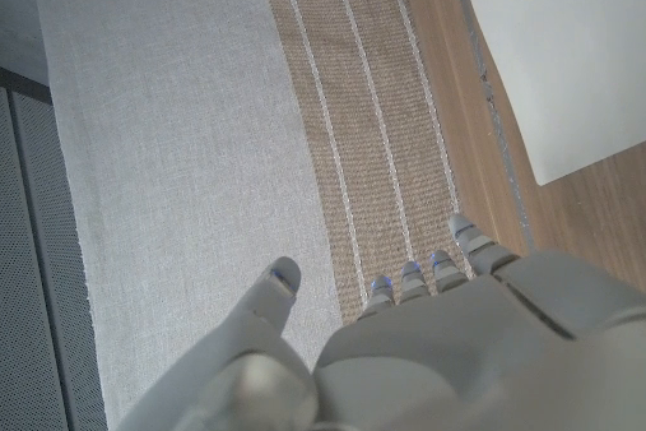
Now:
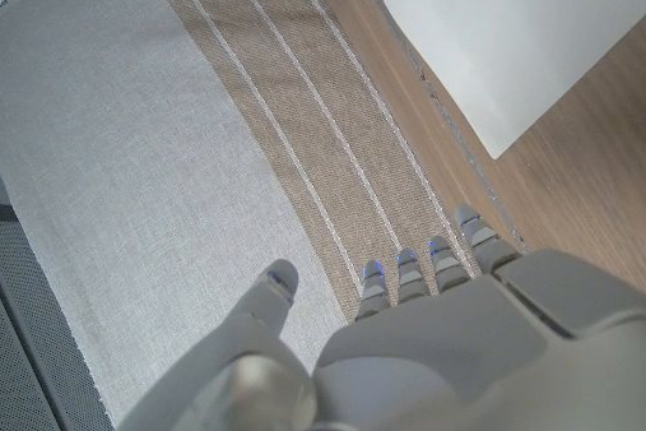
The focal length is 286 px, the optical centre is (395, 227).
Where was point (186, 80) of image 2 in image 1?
[242, 14]
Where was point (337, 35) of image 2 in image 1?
[402, 11]
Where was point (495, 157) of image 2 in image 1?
[540, 183]
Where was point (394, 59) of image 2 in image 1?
[457, 51]
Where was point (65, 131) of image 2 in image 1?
[116, 31]
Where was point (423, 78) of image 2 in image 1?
[484, 79]
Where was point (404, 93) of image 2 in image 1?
[457, 90]
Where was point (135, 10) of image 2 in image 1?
out of view
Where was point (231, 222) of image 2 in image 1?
[251, 167]
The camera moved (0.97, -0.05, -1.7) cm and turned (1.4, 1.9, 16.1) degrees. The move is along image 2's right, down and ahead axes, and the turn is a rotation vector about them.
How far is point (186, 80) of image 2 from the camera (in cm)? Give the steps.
Same point in image 1: (242, 14)
Lens distortion: small, but non-square pixels can throw off triangulation
Depth ≈ 64.8 cm
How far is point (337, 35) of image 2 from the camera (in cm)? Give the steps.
Same point in image 1: (402, 11)
Lens distortion: small, but non-square pixels can throw off triangulation
Depth ≈ 63.0 cm
